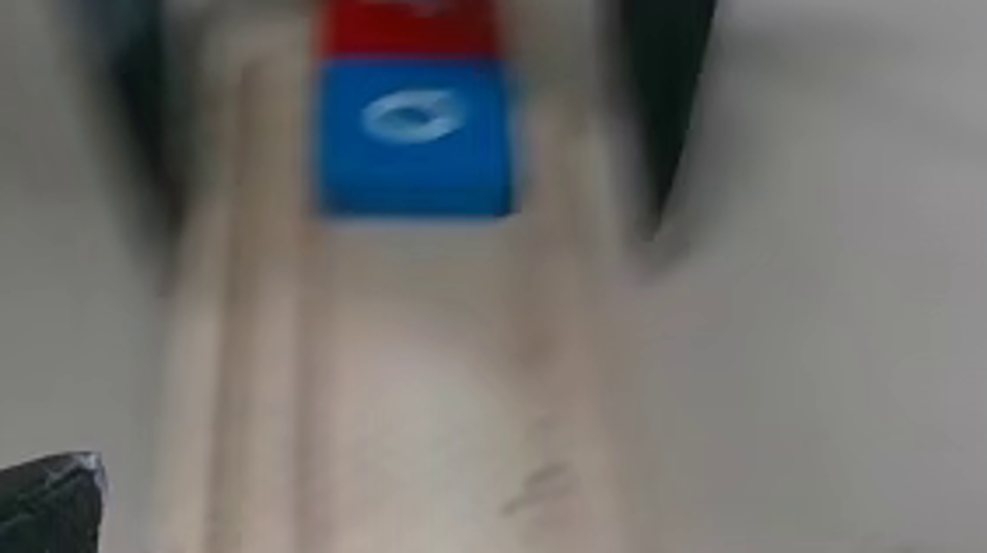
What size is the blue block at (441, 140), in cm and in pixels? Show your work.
True size ≈ 3.0 cm
Edges: (316, 140), (509, 140)
Size in pixels = 509 - 316 = 193 px
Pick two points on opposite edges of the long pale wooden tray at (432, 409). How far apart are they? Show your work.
True size ≈ 6.0 cm
Edges: (166, 409), (603, 409)
Size in pixels = 603 - 166 = 437 px
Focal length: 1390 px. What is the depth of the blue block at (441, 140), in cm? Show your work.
Depth = focal length * true size / size in pixels = 1390 * 3.0 / 193 = 21.6 cm
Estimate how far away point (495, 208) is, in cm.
21.6
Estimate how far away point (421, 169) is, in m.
0.21
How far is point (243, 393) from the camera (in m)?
0.19
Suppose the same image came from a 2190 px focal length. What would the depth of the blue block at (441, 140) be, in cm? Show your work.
Depth = focal length * true size / size in pixels = 2190 * 3.0 / 193 = 34.0 cm
